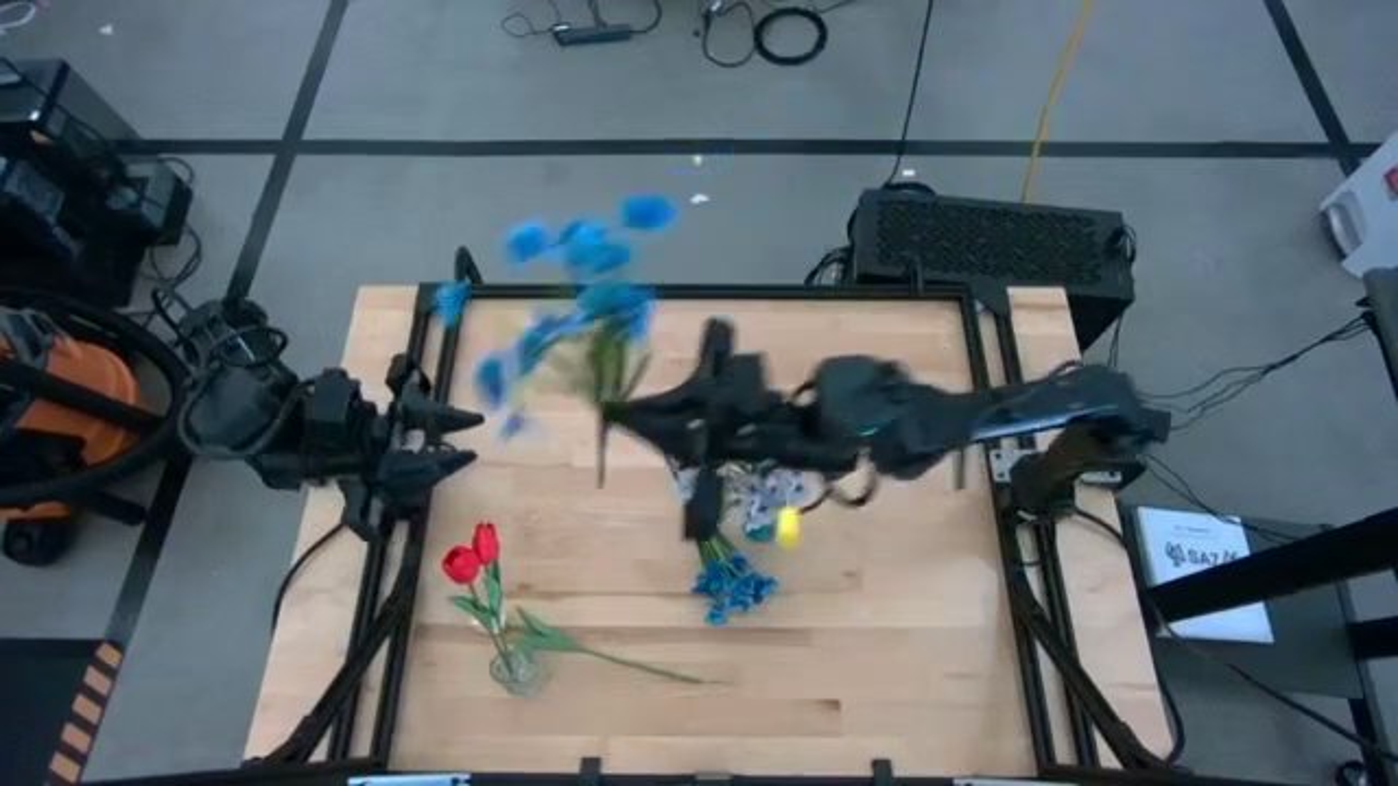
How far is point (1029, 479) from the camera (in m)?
0.889
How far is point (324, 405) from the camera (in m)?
0.573
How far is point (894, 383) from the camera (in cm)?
50.2
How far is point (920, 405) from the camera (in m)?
0.583
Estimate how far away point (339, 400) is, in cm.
57.8
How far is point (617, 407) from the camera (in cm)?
56.3
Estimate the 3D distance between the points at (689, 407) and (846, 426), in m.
0.135
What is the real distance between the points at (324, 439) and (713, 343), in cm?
33.5
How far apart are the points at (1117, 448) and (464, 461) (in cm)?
59.7
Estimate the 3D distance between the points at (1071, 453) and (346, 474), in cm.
74.3
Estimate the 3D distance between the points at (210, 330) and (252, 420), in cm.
25.0
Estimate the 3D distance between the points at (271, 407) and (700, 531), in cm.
38.2
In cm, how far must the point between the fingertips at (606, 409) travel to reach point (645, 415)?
3.4
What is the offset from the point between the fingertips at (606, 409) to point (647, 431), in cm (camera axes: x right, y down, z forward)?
3.4, 1.8, -0.3
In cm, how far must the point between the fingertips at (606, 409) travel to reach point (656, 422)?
4.5
